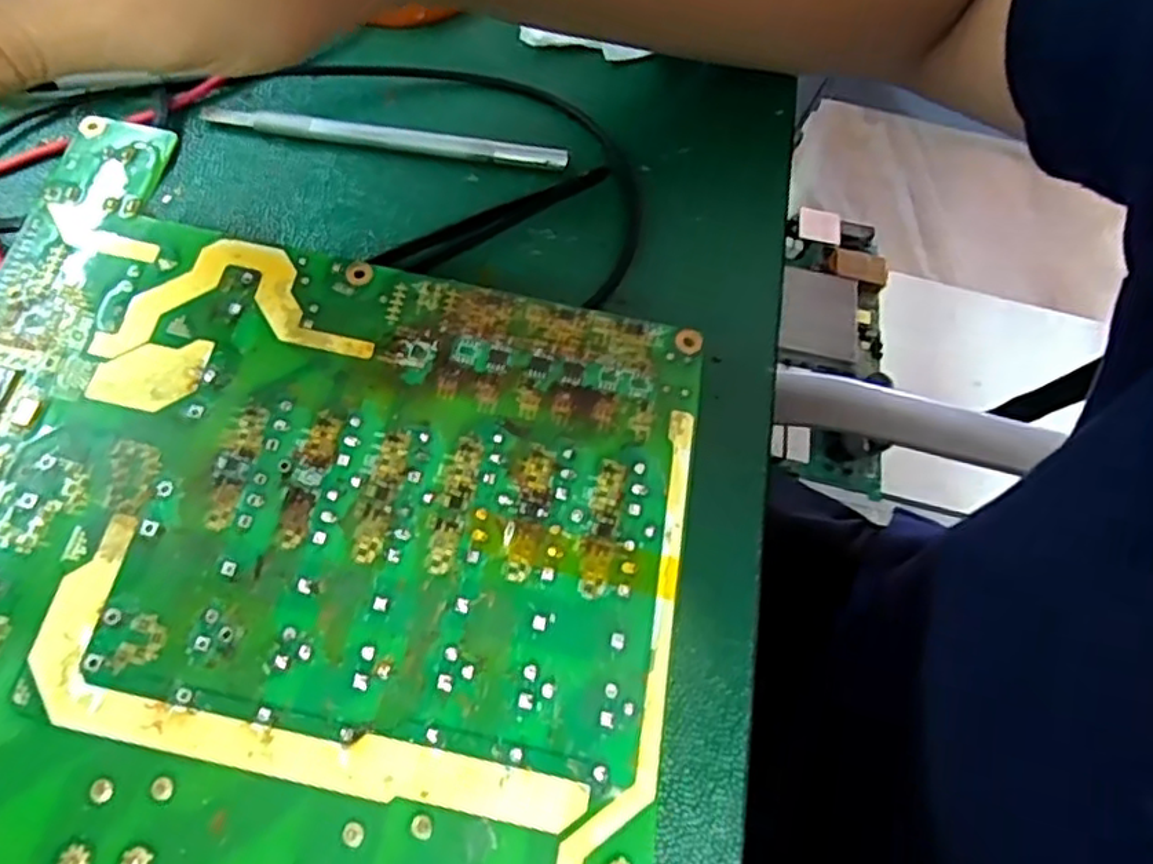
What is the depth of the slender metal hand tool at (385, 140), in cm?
27.9
